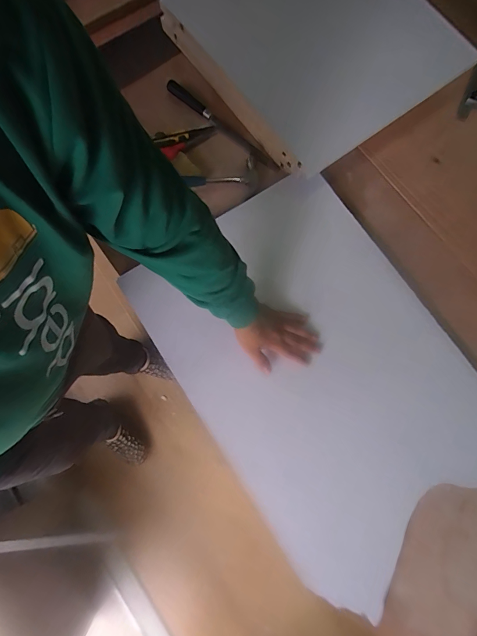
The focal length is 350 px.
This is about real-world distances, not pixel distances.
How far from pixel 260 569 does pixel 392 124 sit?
1339 mm

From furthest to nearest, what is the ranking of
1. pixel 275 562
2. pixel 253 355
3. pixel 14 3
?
pixel 275 562
pixel 253 355
pixel 14 3

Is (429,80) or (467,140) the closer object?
(467,140)

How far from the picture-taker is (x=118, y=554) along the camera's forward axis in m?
1.153

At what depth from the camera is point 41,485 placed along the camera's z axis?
1052mm

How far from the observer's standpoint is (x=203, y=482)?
3.992ft

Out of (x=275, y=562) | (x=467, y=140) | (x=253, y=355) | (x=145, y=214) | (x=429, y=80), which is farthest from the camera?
(x=275, y=562)

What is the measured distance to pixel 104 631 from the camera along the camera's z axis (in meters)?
1.135

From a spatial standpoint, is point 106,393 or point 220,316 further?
point 106,393

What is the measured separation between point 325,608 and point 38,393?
49.83 inches

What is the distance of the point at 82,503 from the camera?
43.74 inches

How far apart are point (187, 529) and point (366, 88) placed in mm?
1673

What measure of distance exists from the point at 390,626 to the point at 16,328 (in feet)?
2.503

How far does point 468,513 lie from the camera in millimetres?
634

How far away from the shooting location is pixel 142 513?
1169mm

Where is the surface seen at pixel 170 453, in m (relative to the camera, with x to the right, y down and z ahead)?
(-0.241, 0.480, 1.237)

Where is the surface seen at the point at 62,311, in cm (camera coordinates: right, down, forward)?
(-18.2, -0.6, 36.1)

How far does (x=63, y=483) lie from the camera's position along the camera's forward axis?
1.100 metres

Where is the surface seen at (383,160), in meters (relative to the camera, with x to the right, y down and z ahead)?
(0.322, -0.351, 0.777)

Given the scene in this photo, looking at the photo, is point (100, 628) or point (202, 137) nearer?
point (202, 137)

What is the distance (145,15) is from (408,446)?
1.541 metres

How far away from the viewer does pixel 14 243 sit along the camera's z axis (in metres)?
0.238

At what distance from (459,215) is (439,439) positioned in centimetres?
46.6
